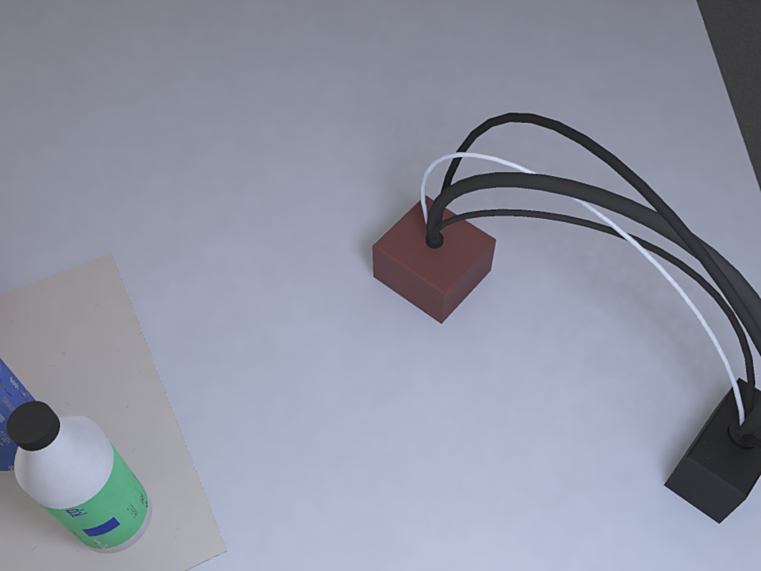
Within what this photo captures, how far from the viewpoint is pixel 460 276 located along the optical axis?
761mm

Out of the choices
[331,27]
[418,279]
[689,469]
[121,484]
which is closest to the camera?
[121,484]

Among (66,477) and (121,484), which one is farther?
(121,484)

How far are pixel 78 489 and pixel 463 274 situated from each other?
1.238 ft

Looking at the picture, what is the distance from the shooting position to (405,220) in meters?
0.796

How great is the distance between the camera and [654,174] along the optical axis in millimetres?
897

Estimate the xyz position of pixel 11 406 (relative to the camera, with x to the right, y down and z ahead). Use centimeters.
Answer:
(-29.7, 9.7, 66.0)

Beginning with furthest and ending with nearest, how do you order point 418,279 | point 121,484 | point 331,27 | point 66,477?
point 331,27, point 418,279, point 121,484, point 66,477

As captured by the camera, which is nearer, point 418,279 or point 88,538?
point 88,538

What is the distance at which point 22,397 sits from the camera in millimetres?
678

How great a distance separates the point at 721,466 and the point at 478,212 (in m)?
0.279

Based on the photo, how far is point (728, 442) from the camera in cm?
65.6

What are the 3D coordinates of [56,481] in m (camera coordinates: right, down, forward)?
(-0.220, 0.133, 0.559)

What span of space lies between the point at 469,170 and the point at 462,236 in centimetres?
14.5

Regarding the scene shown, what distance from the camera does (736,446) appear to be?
65.4 cm

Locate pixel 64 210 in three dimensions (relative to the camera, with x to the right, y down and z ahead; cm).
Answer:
(-33.9, -8.0, 88.1)

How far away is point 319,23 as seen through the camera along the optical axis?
104.3cm

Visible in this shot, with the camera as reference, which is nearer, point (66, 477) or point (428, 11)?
point (66, 477)

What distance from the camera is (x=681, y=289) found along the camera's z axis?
611mm

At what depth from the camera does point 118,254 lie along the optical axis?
0.848 m

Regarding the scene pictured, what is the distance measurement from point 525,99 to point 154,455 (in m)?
0.574

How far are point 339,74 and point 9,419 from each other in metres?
0.600

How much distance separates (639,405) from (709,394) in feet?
0.218
